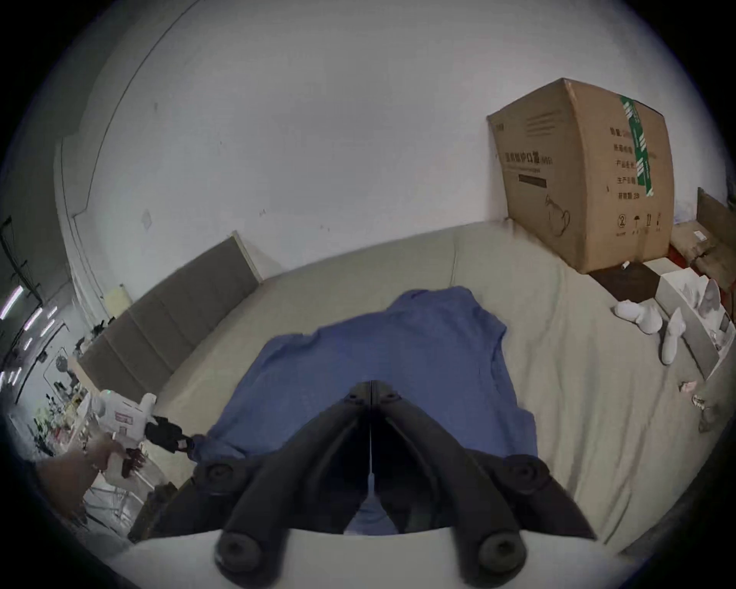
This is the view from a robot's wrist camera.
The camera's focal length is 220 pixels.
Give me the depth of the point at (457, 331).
Roughly 40.1 cm from the viewpoint.
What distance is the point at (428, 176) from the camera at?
87.2 cm or so.
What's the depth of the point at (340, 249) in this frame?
I'd estimate 115.3 cm.
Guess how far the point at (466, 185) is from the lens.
85.5 cm.
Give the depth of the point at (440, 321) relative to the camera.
That's 44.0 cm.
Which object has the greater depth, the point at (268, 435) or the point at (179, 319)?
My answer is the point at (179, 319).
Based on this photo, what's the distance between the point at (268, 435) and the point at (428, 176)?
Best guess: 107.4 cm.
